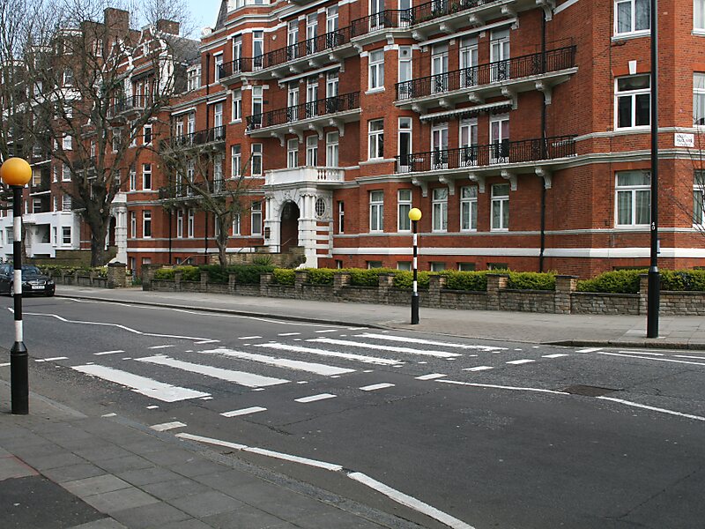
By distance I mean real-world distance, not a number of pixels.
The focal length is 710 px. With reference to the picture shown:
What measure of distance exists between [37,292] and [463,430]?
31.6 meters

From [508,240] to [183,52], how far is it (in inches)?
1319

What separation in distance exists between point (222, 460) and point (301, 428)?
160 centimetres

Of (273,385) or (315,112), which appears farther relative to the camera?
(315,112)

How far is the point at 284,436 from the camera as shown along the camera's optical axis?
8.12 meters

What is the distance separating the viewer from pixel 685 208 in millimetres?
23625

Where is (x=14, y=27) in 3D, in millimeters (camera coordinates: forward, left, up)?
(40188, 19190, 13436)

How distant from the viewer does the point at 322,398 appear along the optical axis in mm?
10023

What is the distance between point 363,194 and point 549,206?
1073 centimetres

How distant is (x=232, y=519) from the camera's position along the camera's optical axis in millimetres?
5121

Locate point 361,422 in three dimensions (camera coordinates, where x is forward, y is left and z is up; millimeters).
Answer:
(8578, -112, -1917)

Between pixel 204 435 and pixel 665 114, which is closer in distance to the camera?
pixel 204 435

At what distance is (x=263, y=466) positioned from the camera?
22.9ft

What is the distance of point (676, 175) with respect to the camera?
24812 millimetres

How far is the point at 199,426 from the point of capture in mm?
8734

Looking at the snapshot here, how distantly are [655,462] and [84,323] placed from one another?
59.7ft

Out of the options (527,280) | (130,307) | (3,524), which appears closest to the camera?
(3,524)

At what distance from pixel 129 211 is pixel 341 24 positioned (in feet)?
92.9

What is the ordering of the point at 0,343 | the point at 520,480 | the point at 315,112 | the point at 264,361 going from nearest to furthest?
the point at 520,480 → the point at 264,361 → the point at 0,343 → the point at 315,112

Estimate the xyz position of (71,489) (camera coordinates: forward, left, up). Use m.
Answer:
(5.79, 2.30, -1.84)

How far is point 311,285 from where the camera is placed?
1177 inches

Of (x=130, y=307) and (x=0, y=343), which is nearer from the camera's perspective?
(x=0, y=343)

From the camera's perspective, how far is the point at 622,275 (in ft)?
69.5
